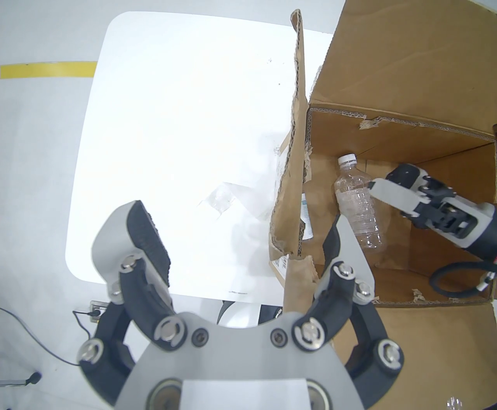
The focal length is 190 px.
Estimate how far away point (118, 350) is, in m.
0.07
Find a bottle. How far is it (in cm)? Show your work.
Pixel: (356, 204)
Edge pixels: (346, 155), (367, 251)
Size in pixels = sqrt((367 - 346)**2 + (251 - 155)**2) = 98 px
Real size ~ 18.6 cm
Depth = focal length * real size / size in pixels = 190 * 18.6 / 98 = 36.1 cm
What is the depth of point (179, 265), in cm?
36.6
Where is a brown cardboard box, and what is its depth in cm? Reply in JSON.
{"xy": [406, 87], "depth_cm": 17.1}
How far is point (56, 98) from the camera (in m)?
0.93
